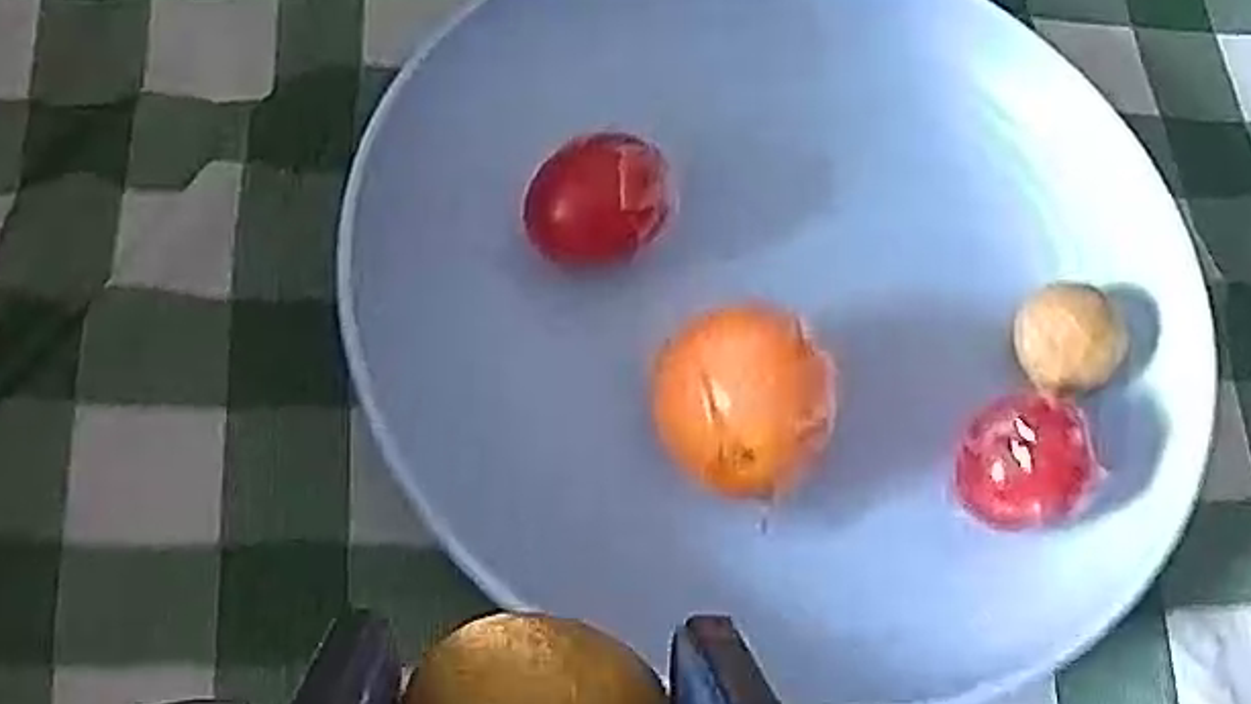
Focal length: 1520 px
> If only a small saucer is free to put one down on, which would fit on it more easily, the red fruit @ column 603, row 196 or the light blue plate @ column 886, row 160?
the red fruit
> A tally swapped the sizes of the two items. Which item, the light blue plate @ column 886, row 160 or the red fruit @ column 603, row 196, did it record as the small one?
the light blue plate
